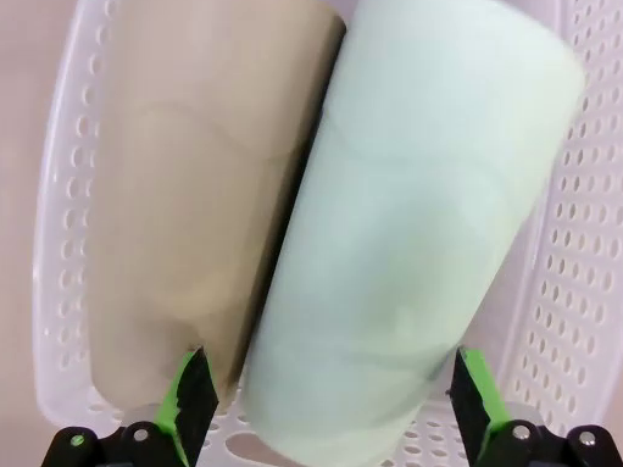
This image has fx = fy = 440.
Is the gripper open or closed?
The gripper is open.
Give me the range from the camera to the spot at (x=202, y=192).
~0.125 m
Is distance camera to the point at (x=266, y=262) smaller than 0.06 m?
no
Camera-to-point at (x=483, y=317) range?
~0.197 m
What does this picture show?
It shows a tan cylindrical object and a pale mint green one in a white perforated basket, with black and green gripper fingers at the bottom edge.
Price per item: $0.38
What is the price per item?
$0.38
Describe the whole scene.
Two smooth, rounded cylindrical objects, one tan and one pale mint green, lie side by side in a white plastic basket with small holes in it. Two black and green gripper fingers reach in from the bottom of the view, spread apart. A pale, pinkish-beige surface shows around the basket.
How far back from the lens is the point at (x=138, y=109)?
~0.117 m
